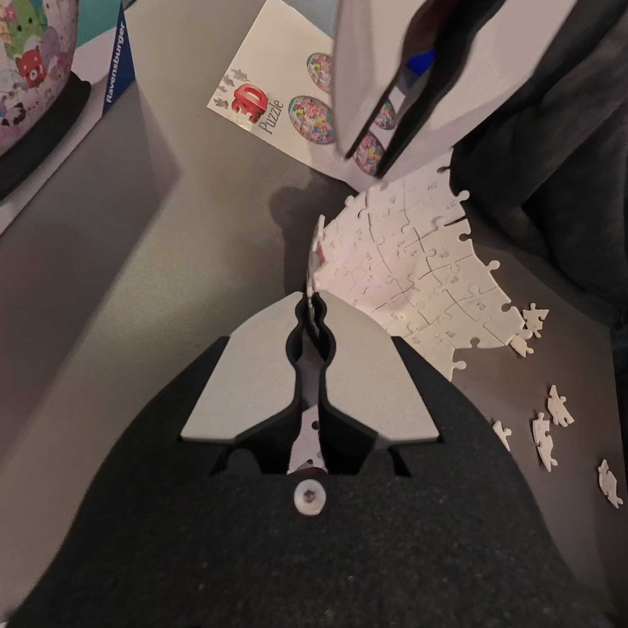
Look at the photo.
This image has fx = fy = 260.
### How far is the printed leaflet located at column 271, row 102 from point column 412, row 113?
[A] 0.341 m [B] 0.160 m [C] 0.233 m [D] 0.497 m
[B] 0.160 m

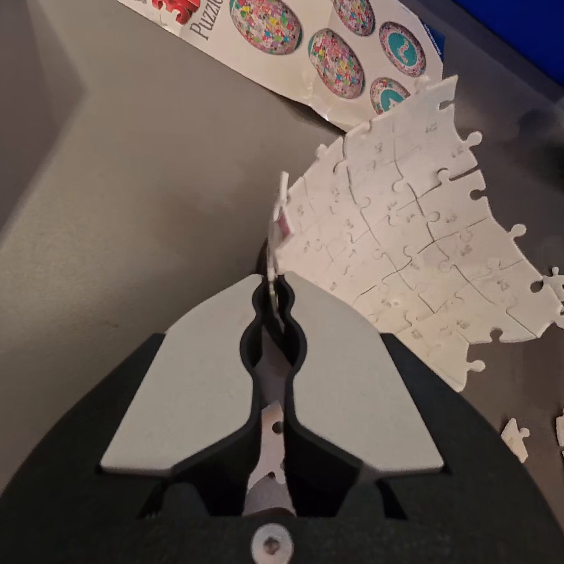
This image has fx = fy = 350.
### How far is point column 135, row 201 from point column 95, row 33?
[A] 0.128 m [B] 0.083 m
[B] 0.083 m

